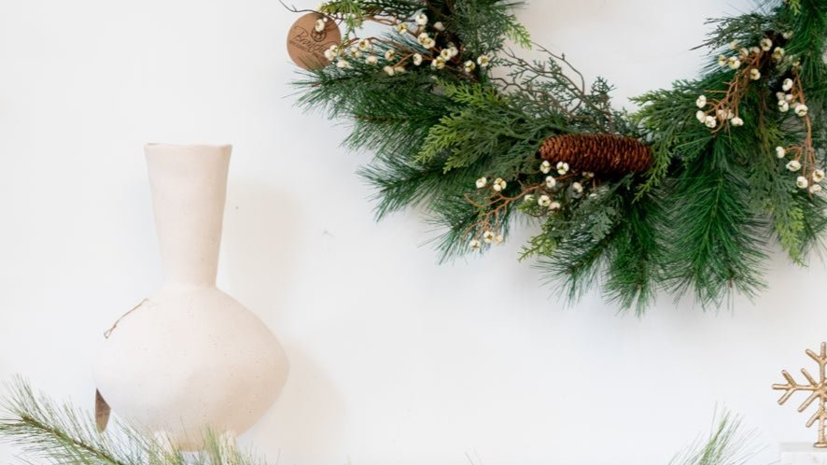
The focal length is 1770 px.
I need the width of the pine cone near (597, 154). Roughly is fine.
4 centimeters
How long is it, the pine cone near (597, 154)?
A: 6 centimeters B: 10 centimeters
B
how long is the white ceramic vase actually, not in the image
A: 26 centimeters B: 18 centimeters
A
